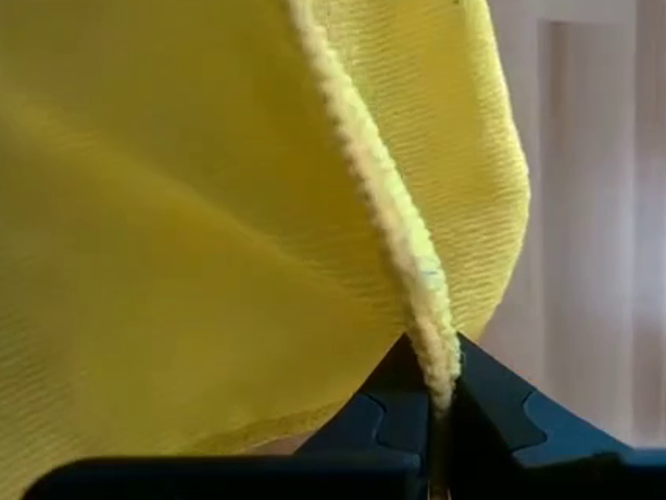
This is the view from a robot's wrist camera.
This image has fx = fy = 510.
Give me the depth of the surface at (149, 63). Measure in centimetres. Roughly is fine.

13 cm

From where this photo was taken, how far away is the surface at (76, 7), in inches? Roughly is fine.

5 in

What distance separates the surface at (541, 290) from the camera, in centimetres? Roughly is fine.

17 cm

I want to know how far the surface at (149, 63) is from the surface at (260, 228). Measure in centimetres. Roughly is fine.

5 cm

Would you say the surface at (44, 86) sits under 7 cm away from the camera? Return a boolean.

false

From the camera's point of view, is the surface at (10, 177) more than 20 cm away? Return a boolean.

false

